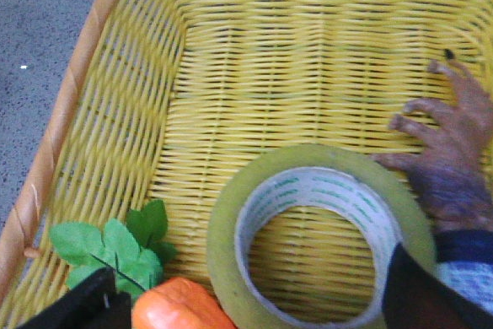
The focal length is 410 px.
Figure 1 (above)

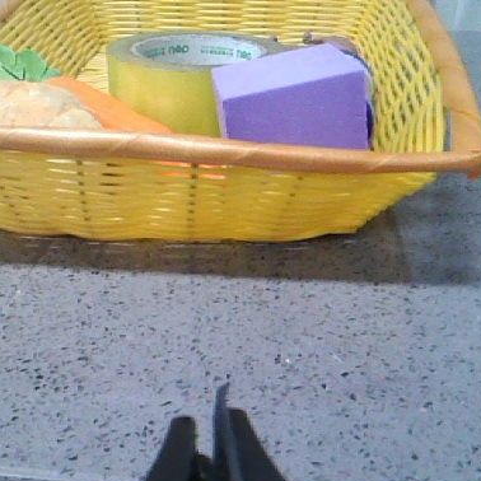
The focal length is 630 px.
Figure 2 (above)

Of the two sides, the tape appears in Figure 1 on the right.
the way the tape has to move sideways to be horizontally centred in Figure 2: right.
